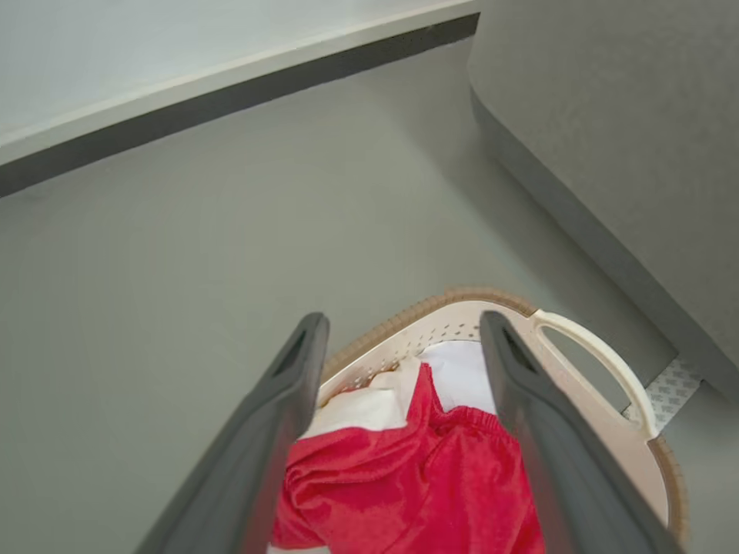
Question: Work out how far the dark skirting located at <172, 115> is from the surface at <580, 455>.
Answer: 60.0 cm

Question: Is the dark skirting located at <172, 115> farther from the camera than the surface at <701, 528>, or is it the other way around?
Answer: the dark skirting located at <172, 115>

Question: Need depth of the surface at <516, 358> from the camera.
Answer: 8.5 cm

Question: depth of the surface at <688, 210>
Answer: 28.8 cm

